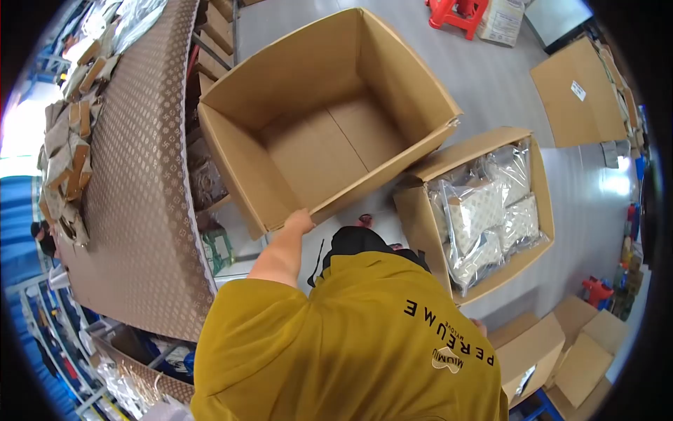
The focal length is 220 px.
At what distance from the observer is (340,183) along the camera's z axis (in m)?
1.23

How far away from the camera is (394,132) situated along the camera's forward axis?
3.767ft

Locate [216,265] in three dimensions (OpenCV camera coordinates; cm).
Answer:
(-66.5, 29.9, 114.0)

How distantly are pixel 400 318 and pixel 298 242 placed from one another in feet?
1.04

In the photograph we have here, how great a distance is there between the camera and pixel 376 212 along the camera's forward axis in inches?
48.37

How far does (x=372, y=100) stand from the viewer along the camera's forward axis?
110.2 centimetres

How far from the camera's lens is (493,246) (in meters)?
0.74

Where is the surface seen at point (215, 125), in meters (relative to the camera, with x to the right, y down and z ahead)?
(-0.498, -0.393, 0.803)

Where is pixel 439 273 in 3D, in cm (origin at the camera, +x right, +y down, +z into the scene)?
(43.1, 22.6, 73.7)

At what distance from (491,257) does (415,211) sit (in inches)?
17.83

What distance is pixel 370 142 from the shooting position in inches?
46.98

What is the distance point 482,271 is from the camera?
0.76m

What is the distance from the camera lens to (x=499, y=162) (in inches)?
29.20

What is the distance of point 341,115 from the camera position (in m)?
1.20

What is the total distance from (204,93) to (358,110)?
85.9 cm
